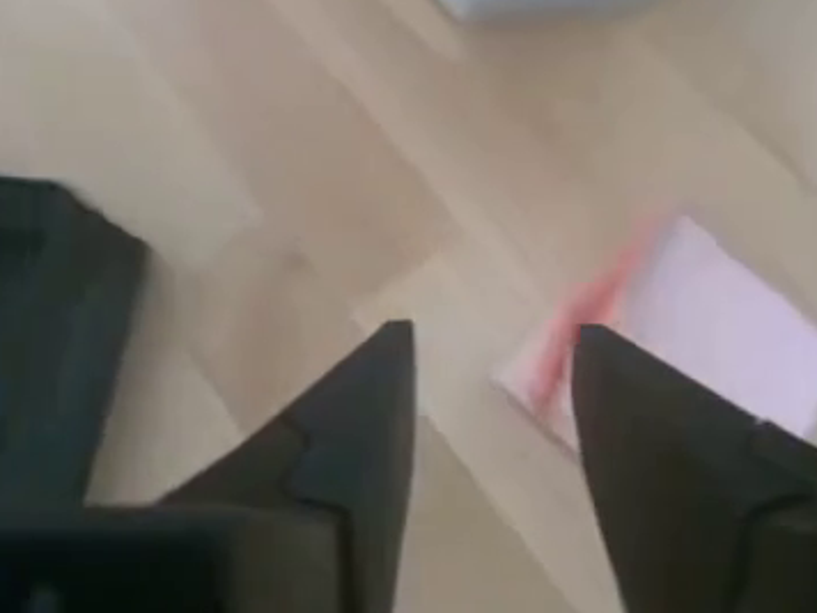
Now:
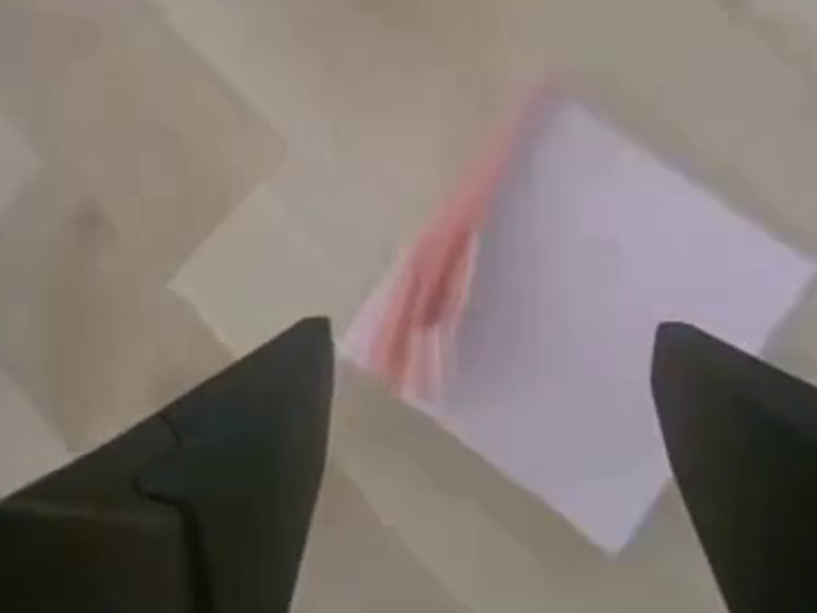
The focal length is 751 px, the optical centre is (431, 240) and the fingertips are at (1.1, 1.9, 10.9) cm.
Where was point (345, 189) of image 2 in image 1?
[507, 263]
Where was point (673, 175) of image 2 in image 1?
[753, 283]
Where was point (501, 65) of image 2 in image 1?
[636, 192]
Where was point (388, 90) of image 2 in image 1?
[549, 199]
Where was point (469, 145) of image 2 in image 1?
[609, 244]
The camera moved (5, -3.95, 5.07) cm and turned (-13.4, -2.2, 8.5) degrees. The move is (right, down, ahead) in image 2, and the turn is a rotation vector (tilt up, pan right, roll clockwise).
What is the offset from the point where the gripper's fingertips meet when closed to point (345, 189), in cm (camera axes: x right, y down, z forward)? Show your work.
Same point in image 1: (507, 263)
Lens distortion: small
With the camera's turn undone = (507, 263) rotated by (13.4, 2.2, -8.5) degrees = (528, 71)
Disparity in x = 528 - 345 = 183 px
Pixels from centre = 528 - 431 = 97 px
Depth = (focal length * move right - pixels from centre * move ahead) / disparity = (751 * 5 - 97 * 5.07) / 183 = (3755 - 491.79) / 183 = 3263.21 / 183 = 17.8 cm
Right of the camera = (x - centre x) * depth / focal length = (345 - 431) * 17.8 / 751 = -2.0 cm
Down from the camera = (y - centre y) * depth / focal length = (189 - 240) * 17.8 / 751 = -1.2 cm
From the fingertips = (right, down, depth) - fingertips = (-2.0, -1.2, 17.8) - (1.1, 1.9, 10.9) = (-3.1, -3.1, 6.9) cm
Between the fingers? no
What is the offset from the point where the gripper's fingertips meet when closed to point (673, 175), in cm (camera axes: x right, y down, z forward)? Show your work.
Same point in image 1: (753, 283)
Lens distortion: small
With the camera's turn undone = (753, 283) rotated by (13.4, 2.2, -8.5) degrees = (785, 53)
Disparity in y = 53 - 175 = -122 px
Pixels from centre = 53 - 240 = -187 px
Depth = (focal length * move down - pixels from centre * move ahead) / disparity = (751 * (-3.95) - (-187) * 5.07) / (-122) = (-2966.45 - (-948.09)) / (-122) = -2018.36 / (-122) = 16.5 cm
Right of the camera = (x - centre x) * depth / focal length = (673 - 431) * 16.5 / 751 = 5.3 cm
Down from the camera = (y - centre y) * depth / focal length = (175 - 240) * 16.5 / 751 = -1.4 cm
From the fingertips = (right, down, depth) - fingertips = (5.3, -1.4, 16.5) - (1.1, 1.9, 10.9) = (4.2, -3.3, 5.6) cm
Between the fingers? no
